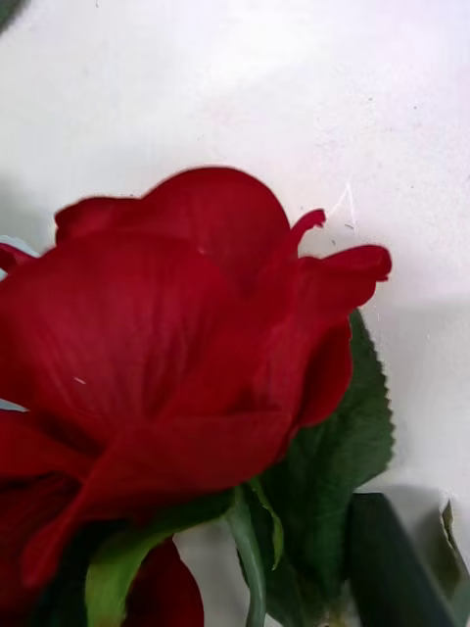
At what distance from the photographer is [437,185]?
0.322 feet

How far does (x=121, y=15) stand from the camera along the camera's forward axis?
4.68 inches

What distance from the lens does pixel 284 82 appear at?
4.20 inches

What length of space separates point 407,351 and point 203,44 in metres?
0.11

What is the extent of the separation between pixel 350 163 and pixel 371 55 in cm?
2.8

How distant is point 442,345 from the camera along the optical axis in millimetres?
101

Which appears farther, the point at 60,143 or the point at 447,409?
the point at 60,143

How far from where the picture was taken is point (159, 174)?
120mm

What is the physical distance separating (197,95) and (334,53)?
0.131 ft

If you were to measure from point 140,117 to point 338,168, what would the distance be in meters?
0.06

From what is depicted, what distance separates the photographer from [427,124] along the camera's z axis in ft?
0.32

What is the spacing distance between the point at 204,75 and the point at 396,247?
7.5cm

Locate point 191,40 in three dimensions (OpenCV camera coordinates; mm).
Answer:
(-11, -82, 113)

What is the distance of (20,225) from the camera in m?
0.14

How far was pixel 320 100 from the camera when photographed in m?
0.10

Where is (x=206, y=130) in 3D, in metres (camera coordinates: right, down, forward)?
(-0.007, -0.055, 0.115)

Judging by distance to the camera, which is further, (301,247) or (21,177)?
(21,177)

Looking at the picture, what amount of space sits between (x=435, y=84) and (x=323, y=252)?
1.95 inches

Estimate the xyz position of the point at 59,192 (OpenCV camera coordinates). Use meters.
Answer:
(-0.059, -0.042, 0.132)

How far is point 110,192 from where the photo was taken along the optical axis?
0.13 m
